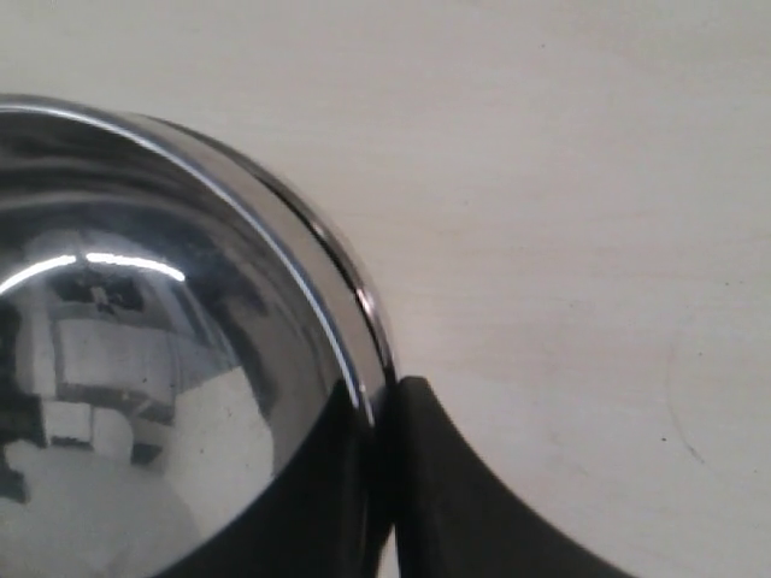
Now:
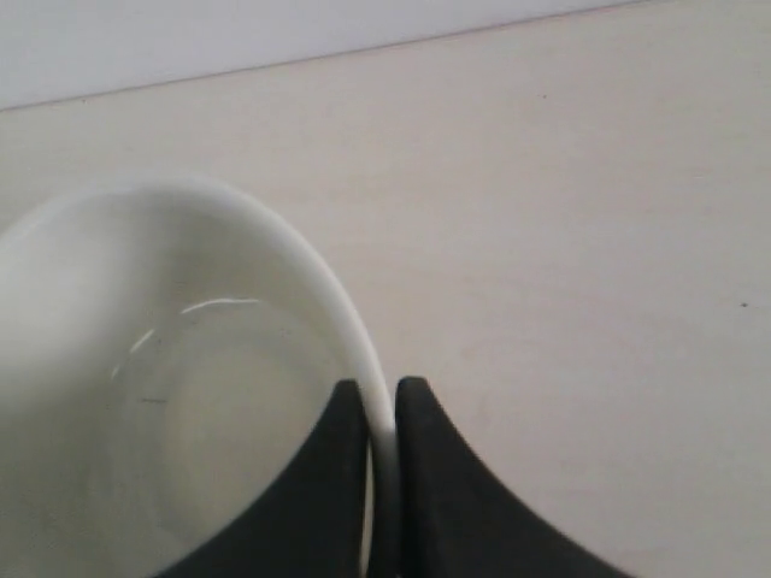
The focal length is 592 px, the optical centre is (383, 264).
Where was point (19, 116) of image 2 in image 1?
out of view
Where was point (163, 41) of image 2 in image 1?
out of view
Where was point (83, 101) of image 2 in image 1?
out of view
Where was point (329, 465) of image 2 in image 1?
on the gripper
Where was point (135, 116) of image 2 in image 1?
out of view
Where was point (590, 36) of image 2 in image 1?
out of view
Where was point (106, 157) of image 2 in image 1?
out of view
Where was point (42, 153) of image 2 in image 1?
out of view
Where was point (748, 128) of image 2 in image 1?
out of view
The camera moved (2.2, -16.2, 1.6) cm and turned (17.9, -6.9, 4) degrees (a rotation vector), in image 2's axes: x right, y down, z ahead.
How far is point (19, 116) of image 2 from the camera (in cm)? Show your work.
Match in image 1: out of view, so can't triangulate
Estimated depth ≈ 29.7 cm
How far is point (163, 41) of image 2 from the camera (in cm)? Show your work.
Match in image 1: out of view, so can't triangulate
Estimated depth ≈ 24.8 cm
